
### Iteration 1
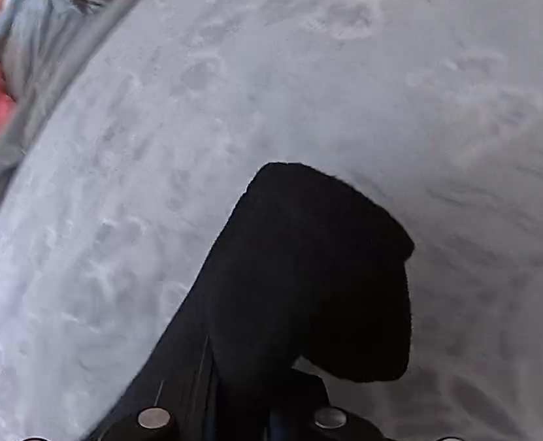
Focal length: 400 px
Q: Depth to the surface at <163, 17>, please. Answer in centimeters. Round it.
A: Around 65 centimeters.

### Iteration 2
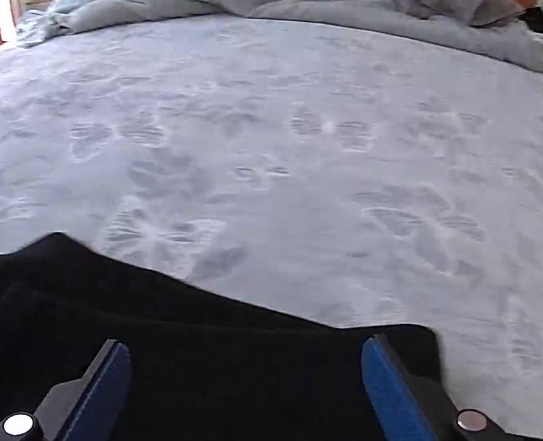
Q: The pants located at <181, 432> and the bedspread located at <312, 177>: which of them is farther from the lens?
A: The bedspread.

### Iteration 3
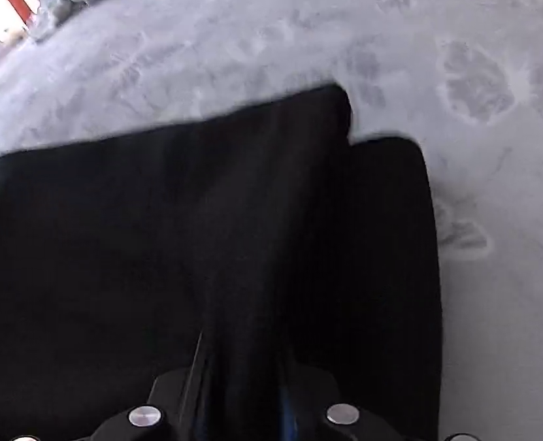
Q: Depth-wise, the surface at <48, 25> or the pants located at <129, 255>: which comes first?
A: The pants located at <129, 255>.
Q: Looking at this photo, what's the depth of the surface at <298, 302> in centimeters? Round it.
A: Around 14 centimeters.
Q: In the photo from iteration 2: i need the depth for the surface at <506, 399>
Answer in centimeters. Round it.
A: Around 23 centimeters.
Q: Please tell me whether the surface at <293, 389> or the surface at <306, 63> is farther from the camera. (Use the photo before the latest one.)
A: The surface at <306, 63>.
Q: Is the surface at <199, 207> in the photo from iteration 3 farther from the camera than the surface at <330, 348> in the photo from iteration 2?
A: No.
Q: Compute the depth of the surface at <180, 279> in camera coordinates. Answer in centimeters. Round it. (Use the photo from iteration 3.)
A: Around 16 centimeters.
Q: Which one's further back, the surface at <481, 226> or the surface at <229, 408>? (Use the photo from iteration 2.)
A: The surface at <481, 226>.
